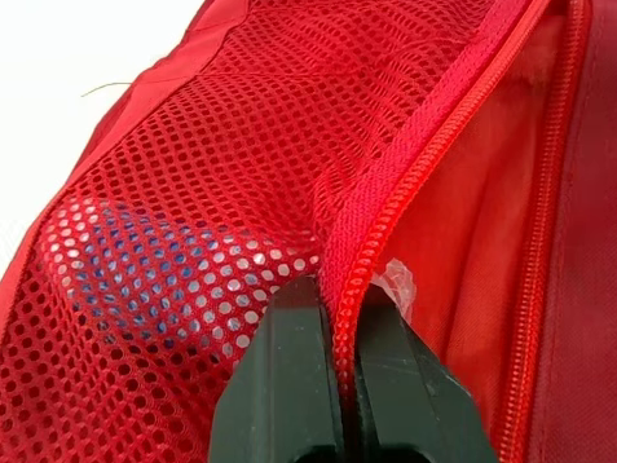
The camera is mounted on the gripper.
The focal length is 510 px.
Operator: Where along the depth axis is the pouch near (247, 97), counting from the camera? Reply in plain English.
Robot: Measured from the camera, the pouch near (247, 97) is 13.9 cm away.
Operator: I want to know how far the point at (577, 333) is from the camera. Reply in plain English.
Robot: Seen from the camera, the point at (577, 333) lies at a depth of 10.9 cm.
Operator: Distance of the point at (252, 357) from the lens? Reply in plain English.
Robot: Looking through the camera, the point at (252, 357) is about 6.6 cm away.
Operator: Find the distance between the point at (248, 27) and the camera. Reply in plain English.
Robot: The point at (248, 27) lies at roughly 16.8 cm from the camera.
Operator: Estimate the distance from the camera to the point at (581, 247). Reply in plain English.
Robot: Relative to the camera, the point at (581, 247) sits at a depth of 12.0 cm.
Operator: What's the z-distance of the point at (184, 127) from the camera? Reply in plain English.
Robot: Seen from the camera, the point at (184, 127) lies at a depth of 13.9 cm.
